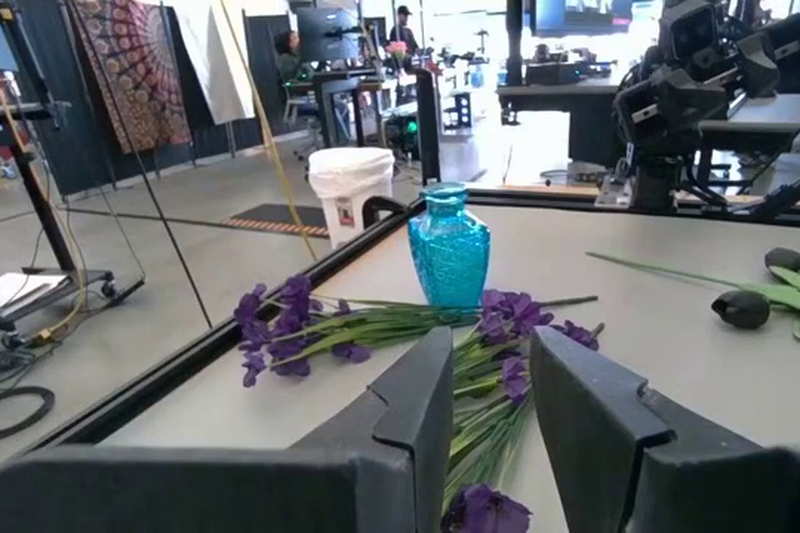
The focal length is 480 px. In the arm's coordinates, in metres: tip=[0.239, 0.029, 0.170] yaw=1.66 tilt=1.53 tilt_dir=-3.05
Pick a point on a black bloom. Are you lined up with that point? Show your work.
Black bloom: at (744, 308)
Going straight down, the gripper lands: below the image
Error right in the image ~ 0.247 m
Error up in the image ~ 0.289 m
Image right, in the arm's axes = (cos(yaw), sin(yaw)) = (cos(1.66), sin(1.66)) = (-0.089, 0.996)
Image up, in the arm's axes = (-sin(yaw), cos(yaw)) = (-0.996, -0.089)
Move = error right * image right + error up * image up = 0.247 * (-0.089, 0.996) + 0.289 * (-0.996, -0.089) = (-0.310, 0.220) m
New position = tip + move = (0.239, 0.029) + (-0.310, 0.220) = (-0.071, 0.249) m
Length of the move = sqrt((-0.310)**2 + 0.220**2) = 0.380 m
Lined up (within 0.02 m)? 0.380 >= 0.02, so no
